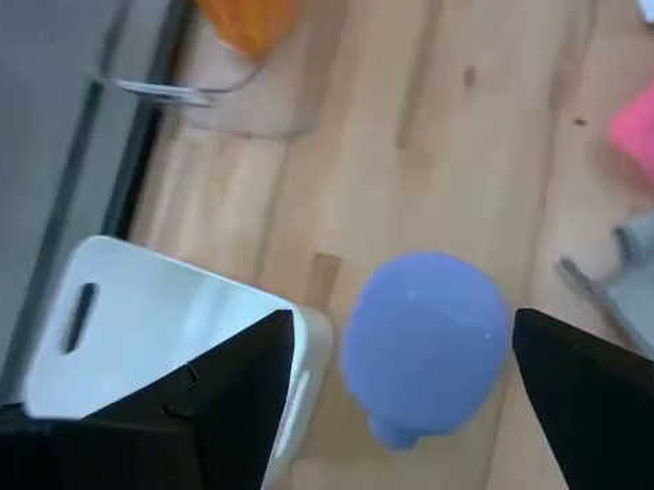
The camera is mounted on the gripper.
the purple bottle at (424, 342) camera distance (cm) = 13.4
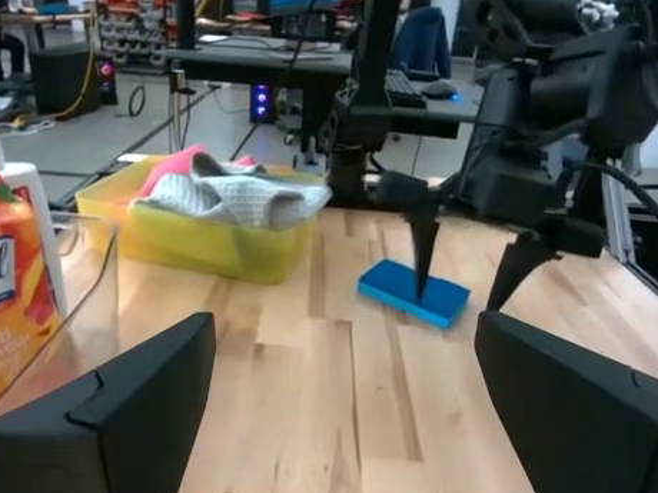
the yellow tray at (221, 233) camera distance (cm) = 47.5
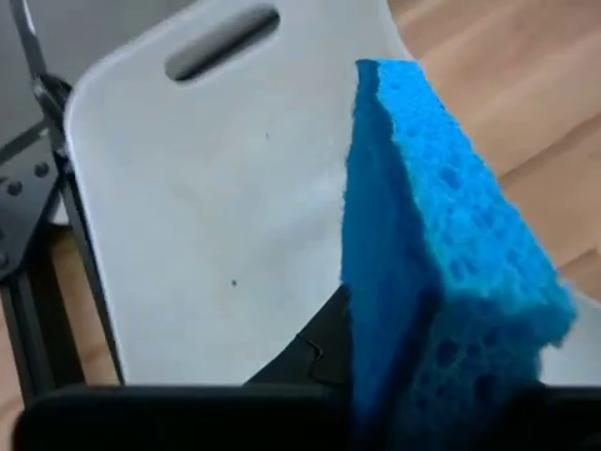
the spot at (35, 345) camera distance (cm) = 22.8
